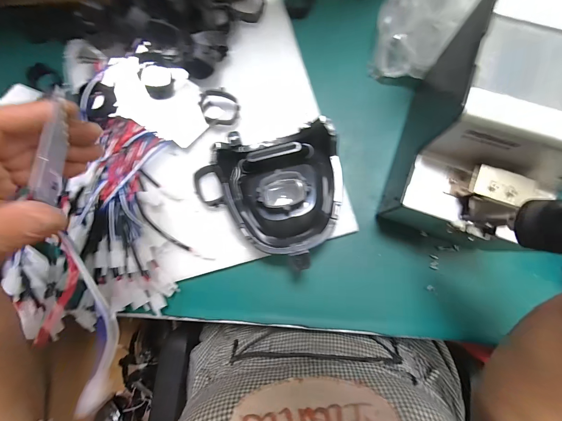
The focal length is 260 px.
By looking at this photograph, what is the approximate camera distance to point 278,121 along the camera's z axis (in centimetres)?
33.5

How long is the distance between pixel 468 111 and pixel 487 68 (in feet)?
0.11

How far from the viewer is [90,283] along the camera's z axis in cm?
16.8

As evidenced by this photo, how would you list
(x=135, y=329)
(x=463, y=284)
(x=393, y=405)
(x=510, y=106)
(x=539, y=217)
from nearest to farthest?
(x=539, y=217), (x=510, y=106), (x=393, y=405), (x=463, y=284), (x=135, y=329)

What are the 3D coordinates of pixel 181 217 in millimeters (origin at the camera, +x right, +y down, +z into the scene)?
(-120, 8, 317)

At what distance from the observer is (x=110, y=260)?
0.957 feet

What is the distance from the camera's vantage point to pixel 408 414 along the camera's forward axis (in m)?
0.20

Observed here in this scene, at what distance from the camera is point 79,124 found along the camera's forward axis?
183mm

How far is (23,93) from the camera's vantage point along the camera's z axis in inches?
12.51

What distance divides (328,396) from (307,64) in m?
0.37

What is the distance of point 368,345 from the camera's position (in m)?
0.31

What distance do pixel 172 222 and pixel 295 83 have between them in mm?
237

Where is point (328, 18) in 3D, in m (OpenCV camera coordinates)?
(0.065, -0.261, 0.355)

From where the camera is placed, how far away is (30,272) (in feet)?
0.96

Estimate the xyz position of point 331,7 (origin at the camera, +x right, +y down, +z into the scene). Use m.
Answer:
(0.070, -0.277, 0.356)

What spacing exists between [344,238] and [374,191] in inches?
2.73

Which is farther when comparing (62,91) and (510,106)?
(62,91)

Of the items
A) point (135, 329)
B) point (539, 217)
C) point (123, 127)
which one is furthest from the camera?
point (135, 329)

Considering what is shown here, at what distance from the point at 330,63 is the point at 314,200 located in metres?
0.20

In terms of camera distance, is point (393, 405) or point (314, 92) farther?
point (314, 92)

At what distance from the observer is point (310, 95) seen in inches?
13.21

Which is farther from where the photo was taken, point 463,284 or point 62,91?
point 62,91

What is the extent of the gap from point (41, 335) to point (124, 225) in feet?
0.55
